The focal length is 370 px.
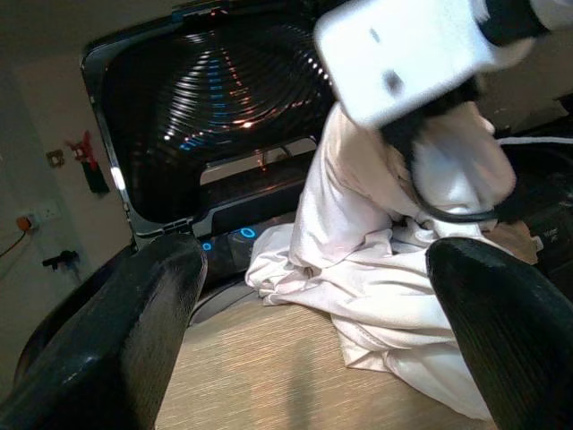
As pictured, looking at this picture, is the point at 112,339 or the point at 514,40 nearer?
the point at 112,339

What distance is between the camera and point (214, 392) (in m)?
0.255

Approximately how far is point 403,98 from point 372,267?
158mm

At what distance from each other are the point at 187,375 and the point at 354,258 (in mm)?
147

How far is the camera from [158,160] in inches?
23.97

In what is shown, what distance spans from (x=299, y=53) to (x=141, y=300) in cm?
67.7

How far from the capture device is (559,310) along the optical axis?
0.201 feet

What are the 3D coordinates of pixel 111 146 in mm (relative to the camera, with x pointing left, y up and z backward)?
(306, 118, -618)

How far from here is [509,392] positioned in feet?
0.227

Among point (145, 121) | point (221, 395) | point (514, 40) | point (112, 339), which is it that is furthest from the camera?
point (145, 121)

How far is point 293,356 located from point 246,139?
0.446m

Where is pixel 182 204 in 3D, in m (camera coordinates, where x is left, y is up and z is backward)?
(0.187, 0.019, -0.627)

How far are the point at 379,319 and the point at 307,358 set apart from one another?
0.060 meters

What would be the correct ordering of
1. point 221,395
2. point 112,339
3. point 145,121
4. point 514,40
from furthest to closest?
point 145,121 > point 221,395 > point 514,40 > point 112,339

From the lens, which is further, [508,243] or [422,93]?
[508,243]

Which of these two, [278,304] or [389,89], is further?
[278,304]

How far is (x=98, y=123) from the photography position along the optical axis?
62.8 cm

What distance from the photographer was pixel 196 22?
66.9cm

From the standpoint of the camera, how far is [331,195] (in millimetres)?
278

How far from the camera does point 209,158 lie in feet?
2.039

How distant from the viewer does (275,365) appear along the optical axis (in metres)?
0.260

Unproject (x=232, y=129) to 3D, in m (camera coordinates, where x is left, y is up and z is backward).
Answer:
(0.100, 0.150, -0.631)

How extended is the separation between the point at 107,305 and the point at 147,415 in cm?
2.3
